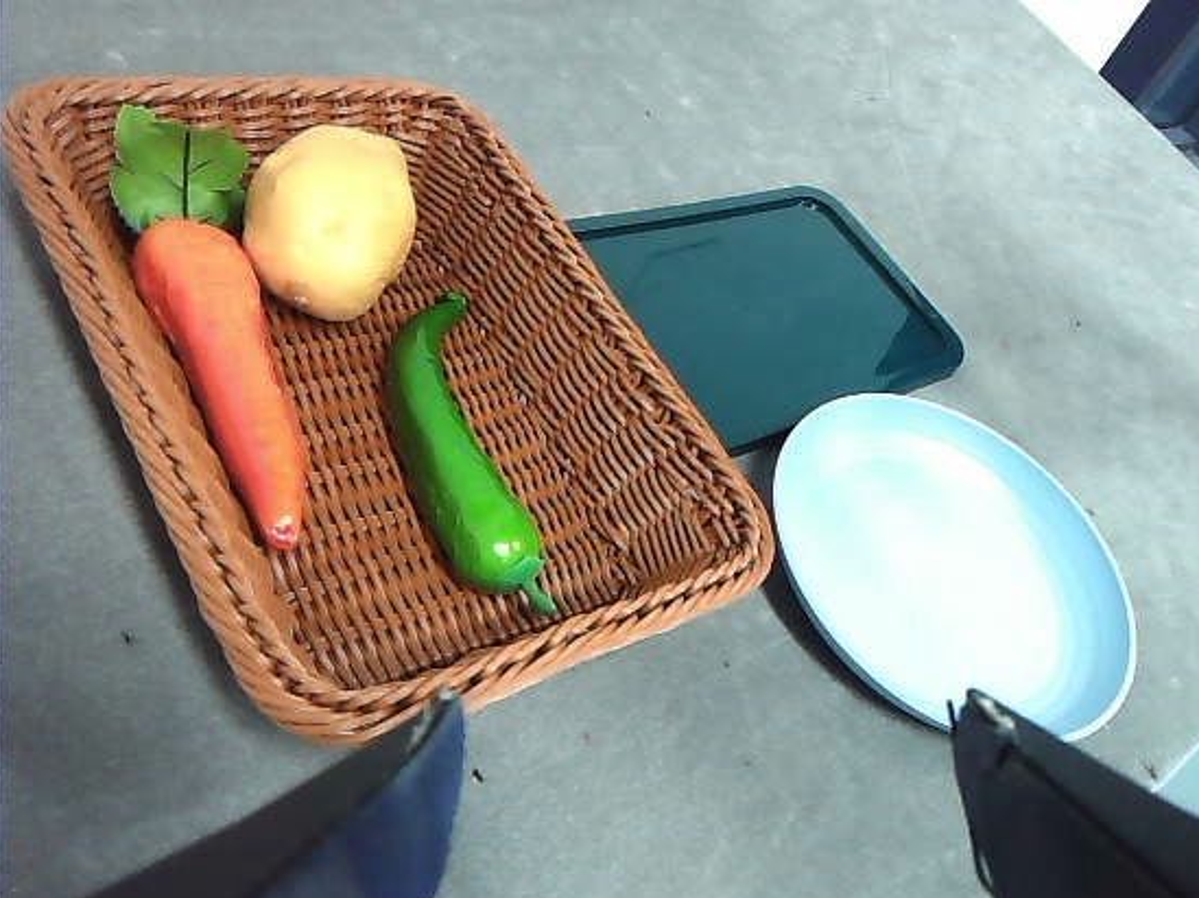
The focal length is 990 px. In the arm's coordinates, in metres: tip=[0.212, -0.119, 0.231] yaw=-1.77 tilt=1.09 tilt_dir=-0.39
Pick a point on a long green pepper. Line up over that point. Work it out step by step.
Long green pepper: at (459, 468)
Spot straight below the gripper: below the picture
Gap right in the picture: about -0.038 m
Gap up in the picture: about 0.187 m
Picture right, in the arm's axes = (cos(yaw), sin(yaw)) = (cos(-1.77), sin(-1.77)) = (-0.198, -0.980)
Picture up, in the arm's axes = (-sin(yaw), cos(yaw)) = (0.980, -0.198)
Move = gap right * picture right + gap up * picture up = -0.038 * (-0.198, -0.980) + 0.187 * (0.980, -0.198) = (0.191, 0.000) m
Target = tip + move = (0.212, -0.119) + (0.191, 0.000) = (0.403, -0.119) m
Length of the move = sqrt(0.191^2 + 0.000^2) = 0.191 m
Lined up before moving (within 0.02 m)? 0.191 >= 0.02, so no
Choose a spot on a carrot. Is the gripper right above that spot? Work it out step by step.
Carrot: at (219, 372)
Spot straight below the gripper: below the picture
Gap right in the picture: about -0.125 m
Gap up in the picture: about 0.204 m
Picture right, in the arm's axes = (cos(yaw), sin(yaw)) = (cos(-1.77), sin(-1.77)) = (-0.198, -0.980)
Picture up, in the arm's axes = (-sin(yaw), cos(yaw)) = (0.980, -0.198)
Move = gap right * picture right + gap up * picture up = -0.125 * (-0.198, -0.980) + 0.204 * (0.980, -0.198) = (0.225, 0.082) m
Target = tip + move = (0.212, -0.119) + (0.225, 0.082) = (0.437, -0.037) m
Length of the move = sqrt(0.225^2 + 0.082^2) = 0.239 m
Lined up (within 0.02 m)? 0.239 >= 0.02, so no
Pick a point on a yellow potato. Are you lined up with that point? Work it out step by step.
Yellow potato: at (333, 219)
Spot straight below the gripper: below the picture
Gap right in the picture: about -0.104 m
Gap up in the picture: about 0.272 m
Picture right, in the arm's axes = (cos(yaw), sin(yaw)) = (cos(-1.77), sin(-1.77)) = (-0.198, -0.980)
Picture up, in the arm's axes = (-sin(yaw), cos(yaw)) = (0.980, -0.198)
Move = gap right * picture right + gap up * picture up = -0.104 * (-0.198, -0.980) + 0.272 * (0.980, -0.198) = (0.287, 0.048) m
Target = tip + move = (0.212, -0.119) + (0.287, 0.048) = (0.499, -0.071) m
Length of the move = sqrt(0.287^2 + 0.048^2) = 0.291 m
Lined up (within 0.02 m)? 0.291 >= 0.02, so no
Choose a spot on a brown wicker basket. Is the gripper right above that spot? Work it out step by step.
Brown wicker basket: at (656, 549)
Spot straight below the gripper: below the picture
Gap right in the picture: about 0.044 m
Gap up in the picture: about 0.187 m
Picture right, in the arm's axes = (cos(yaw), sin(yaw)) = (cos(-1.77), sin(-1.77)) = (-0.198, -0.980)
Picture up, in the arm's axes = (-sin(yaw), cos(yaw)) = (0.980, -0.198)
Move = gap right * picture right + gap up * picture up = 0.044 * (-0.198, -0.980) + 0.187 * (0.980, -0.198) = (0.175, -0.080) m
Target = tip + move = (0.212, -0.119) + (0.175, -0.080) = (0.387, -0.199) m
Length of the move = sqrt(0.175^2 + (-0.080)^2) = 0.192 m
Lined up (within 0.02 m)? 0.192 >= 0.02, so no
